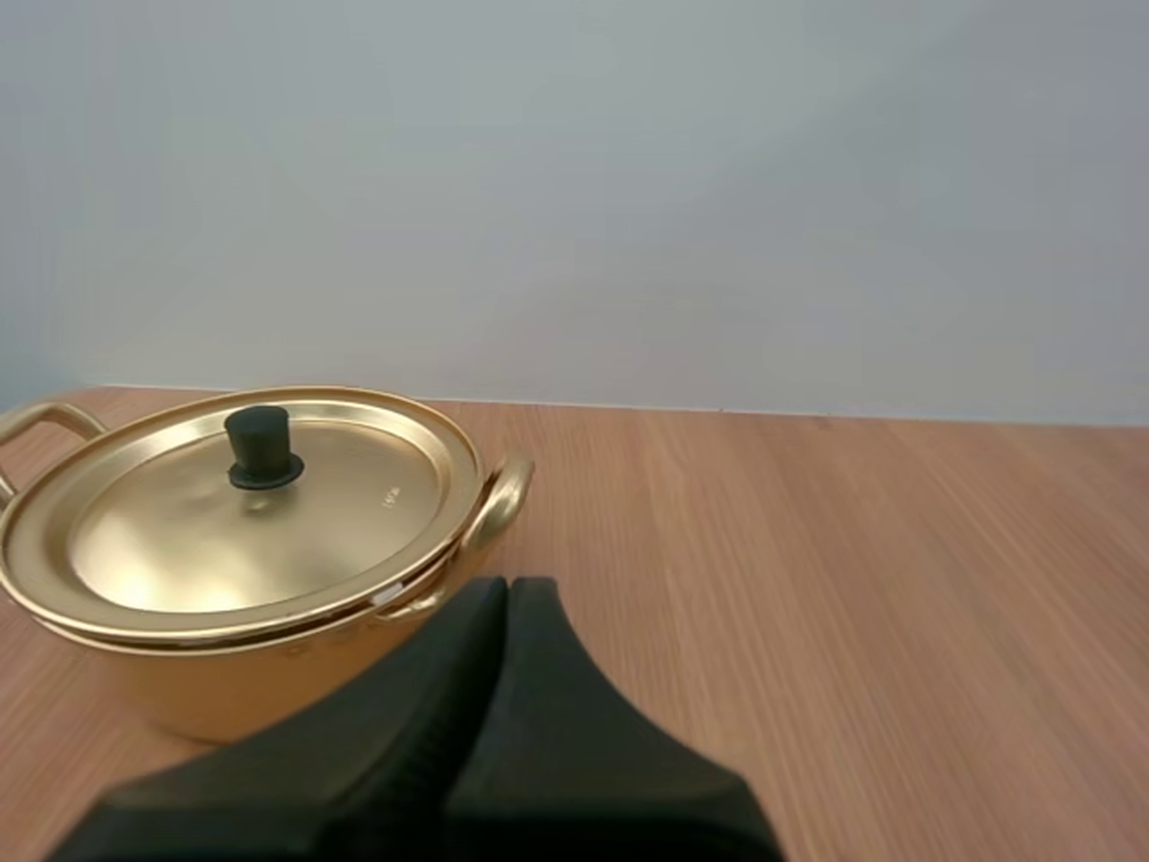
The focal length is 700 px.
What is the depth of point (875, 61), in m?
0.400
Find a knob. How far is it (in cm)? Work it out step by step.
Position in the image: (261, 448)
Edge pixels: (261, 405), (268, 490)
Apparent span = √((268 - 261)² + (490 - 405)²) = 85 px
True span ≈ 3.2 cm
Depth = focal length · true span / apparent span = 700 · 3.2 / 85 = 26.4 cm
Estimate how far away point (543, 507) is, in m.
0.398
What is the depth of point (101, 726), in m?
0.261
